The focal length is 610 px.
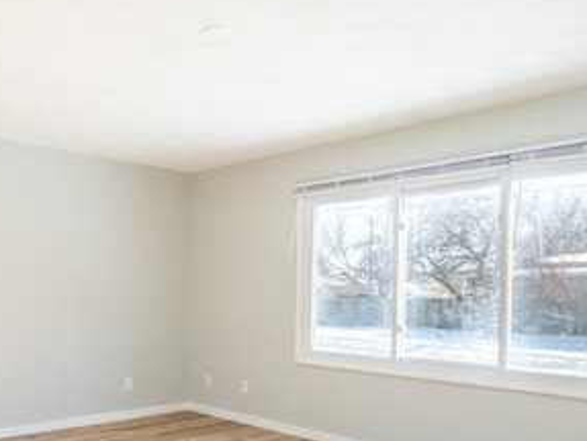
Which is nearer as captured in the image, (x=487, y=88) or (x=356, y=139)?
(x=487, y=88)

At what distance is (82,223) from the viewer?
214 inches

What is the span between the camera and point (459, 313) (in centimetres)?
465

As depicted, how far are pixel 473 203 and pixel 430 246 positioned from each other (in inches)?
16.8

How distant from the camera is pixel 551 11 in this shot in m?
3.15

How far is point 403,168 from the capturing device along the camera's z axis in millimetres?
4953

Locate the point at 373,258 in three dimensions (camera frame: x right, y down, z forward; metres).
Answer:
(0.60, 0.33, 5.18)

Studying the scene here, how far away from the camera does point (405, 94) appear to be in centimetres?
424

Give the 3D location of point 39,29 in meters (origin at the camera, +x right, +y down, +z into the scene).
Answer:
(-1.24, -0.93, 2.93)

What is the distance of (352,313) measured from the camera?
5213 mm

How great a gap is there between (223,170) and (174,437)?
2.67 meters

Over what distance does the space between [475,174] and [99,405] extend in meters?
3.71

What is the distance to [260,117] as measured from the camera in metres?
4.59

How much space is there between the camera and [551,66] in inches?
152

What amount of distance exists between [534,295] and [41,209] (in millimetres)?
3844

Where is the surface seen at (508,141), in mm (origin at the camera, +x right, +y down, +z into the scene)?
(1349, -483, 4509)

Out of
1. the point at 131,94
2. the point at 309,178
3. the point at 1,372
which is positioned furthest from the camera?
the point at 309,178

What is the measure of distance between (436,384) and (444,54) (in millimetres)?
2302

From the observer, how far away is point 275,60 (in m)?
3.53

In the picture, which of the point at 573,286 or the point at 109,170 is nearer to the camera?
the point at 573,286

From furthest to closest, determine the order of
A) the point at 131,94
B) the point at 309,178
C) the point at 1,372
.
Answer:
the point at 309,178 → the point at 1,372 → the point at 131,94

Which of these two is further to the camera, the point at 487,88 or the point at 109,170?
the point at 109,170

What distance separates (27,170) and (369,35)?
3185 mm
